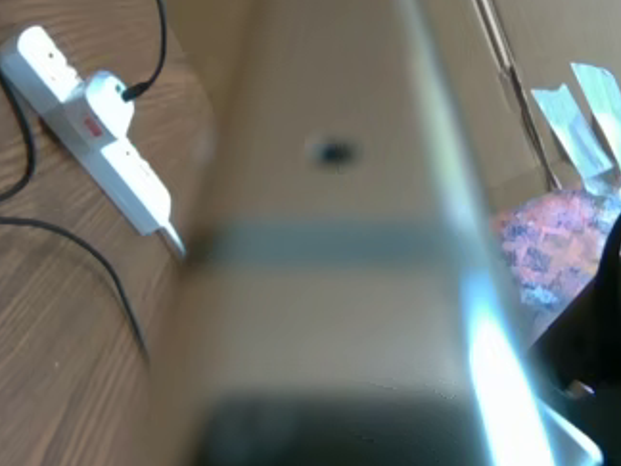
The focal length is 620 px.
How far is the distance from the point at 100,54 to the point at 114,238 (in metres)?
0.237

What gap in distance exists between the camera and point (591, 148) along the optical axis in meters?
0.993

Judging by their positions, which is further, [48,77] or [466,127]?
[466,127]

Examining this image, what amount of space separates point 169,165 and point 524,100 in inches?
22.53

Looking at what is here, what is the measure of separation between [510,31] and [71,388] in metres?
0.794

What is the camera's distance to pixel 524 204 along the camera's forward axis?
1.040 meters

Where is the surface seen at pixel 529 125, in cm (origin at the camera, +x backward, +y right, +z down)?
(-98.4, 35.5, -17.3)

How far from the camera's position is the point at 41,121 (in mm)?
521

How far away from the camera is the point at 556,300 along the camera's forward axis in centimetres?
111.2

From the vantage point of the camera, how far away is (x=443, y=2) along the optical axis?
913 mm

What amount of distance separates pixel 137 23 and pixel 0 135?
15.49 inches

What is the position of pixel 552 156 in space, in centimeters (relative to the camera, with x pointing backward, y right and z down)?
(-100.2, 39.9, -12.6)

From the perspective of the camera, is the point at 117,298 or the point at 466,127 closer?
the point at 117,298

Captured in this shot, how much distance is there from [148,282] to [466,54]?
0.620 m

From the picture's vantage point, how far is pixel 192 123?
84.7 centimetres

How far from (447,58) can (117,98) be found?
576mm

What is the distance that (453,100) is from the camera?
3.185ft

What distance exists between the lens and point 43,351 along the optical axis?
1.375ft

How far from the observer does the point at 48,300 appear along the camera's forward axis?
44.5 centimetres

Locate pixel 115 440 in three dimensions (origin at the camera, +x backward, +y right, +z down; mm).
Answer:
(-453, -138, 147)
